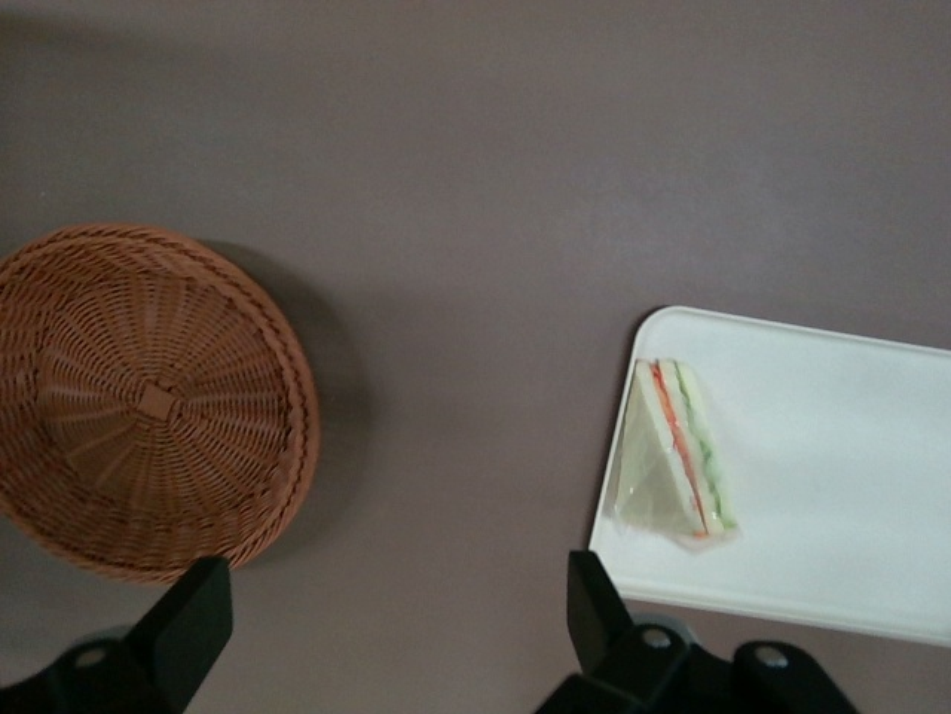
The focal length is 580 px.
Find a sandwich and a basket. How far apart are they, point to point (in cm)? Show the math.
Sandwich: pixel (672, 491), depth ~ 50.3 cm
Basket: pixel (159, 435), depth ~ 49.0 cm
Offset in the image plane ~ 44.5 cm
Depth offset = 50.3 - 49.0 = 1.3 cm
Total distance = sqrt(offset in the image plane**2 + depth offset**2) = sqrt(44.5**2 + 1.3**2) = 44.5 cm
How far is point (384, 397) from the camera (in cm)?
49.5
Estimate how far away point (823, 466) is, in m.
0.496
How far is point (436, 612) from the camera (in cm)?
53.6
